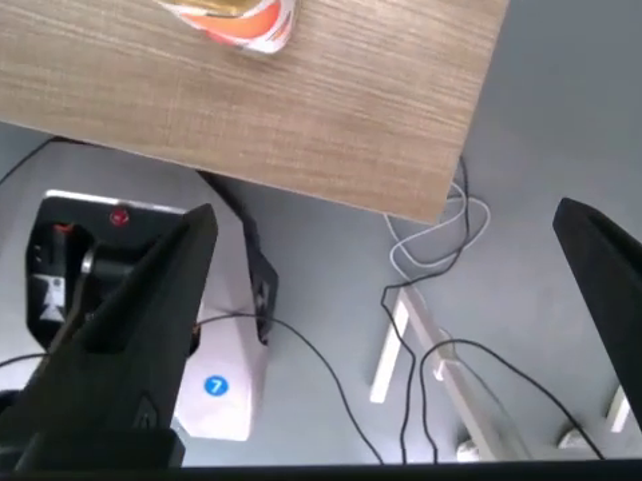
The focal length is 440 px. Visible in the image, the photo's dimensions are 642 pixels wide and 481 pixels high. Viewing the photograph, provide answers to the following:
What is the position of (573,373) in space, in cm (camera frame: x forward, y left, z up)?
(122.5, -73.6, -38.8)

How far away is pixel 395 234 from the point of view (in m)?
1.099

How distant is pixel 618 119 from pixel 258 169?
1.098 m

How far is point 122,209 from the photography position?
2.707ft

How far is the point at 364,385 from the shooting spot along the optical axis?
1211 millimetres

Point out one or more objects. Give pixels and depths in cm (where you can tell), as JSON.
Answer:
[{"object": "floor", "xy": [443, 254], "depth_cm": 111.3}, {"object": "bottle", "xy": [237, 20]}]

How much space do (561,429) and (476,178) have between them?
0.844 m

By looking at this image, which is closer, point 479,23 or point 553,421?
point 479,23

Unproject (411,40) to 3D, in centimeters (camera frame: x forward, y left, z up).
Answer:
(27.7, -5.9, 12.9)

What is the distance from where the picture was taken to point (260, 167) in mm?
295

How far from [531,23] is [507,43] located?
7.0 centimetres

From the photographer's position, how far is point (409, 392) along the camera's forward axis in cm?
122.3

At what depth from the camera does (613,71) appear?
99.9 centimetres

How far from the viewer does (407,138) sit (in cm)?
29.3

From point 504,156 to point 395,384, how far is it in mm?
677

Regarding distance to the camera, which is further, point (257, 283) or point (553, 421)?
point (553, 421)

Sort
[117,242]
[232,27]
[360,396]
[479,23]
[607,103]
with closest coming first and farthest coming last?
[232,27] → [479,23] → [117,242] → [607,103] → [360,396]

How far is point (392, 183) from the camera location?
30.2 centimetres
